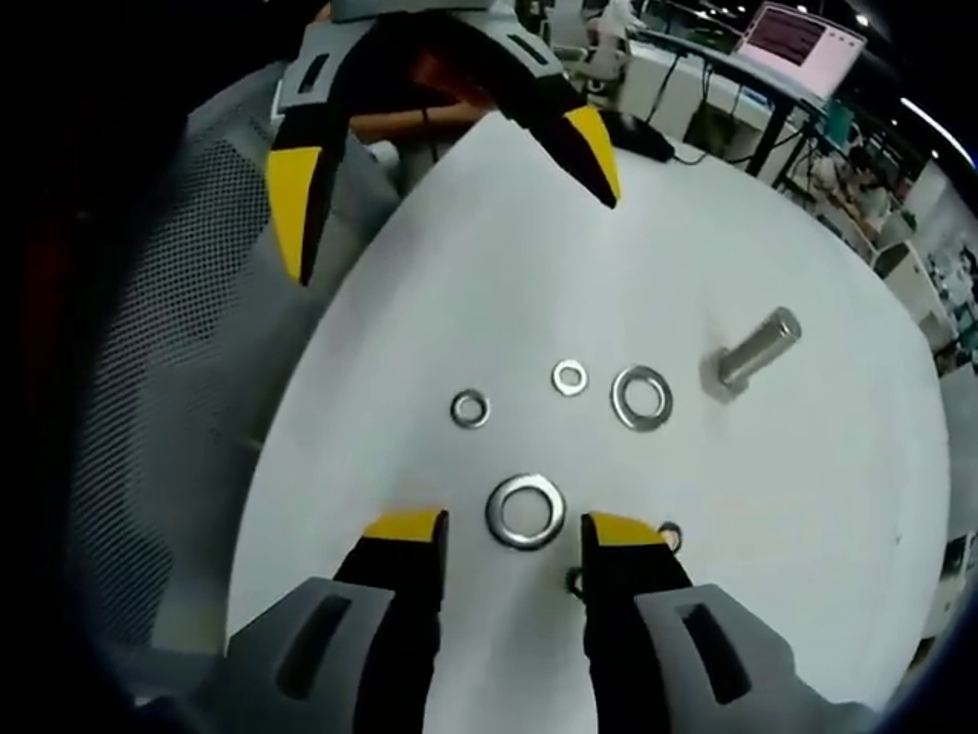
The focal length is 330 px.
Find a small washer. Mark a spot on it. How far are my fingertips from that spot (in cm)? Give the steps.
Where the fingertips would meet: pixel (510, 523), depth ≈ 12.5 cm
Small washer: pixel (469, 396), depth ≈ 15.6 cm
Ahead = object depth - fingertip depth = 15.6 - 12.5 = 3.1 cm
Right of the fingertips ≈ -1.9 cm
Down from the fingertips ≈ -5.1 cm
Distance = √(ahead² + right² + down²) = √(3.1² + (-1.9)² + (-5.1)²) = 6.3 cm
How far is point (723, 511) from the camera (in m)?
0.132
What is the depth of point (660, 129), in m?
1.288
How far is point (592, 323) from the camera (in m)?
0.176
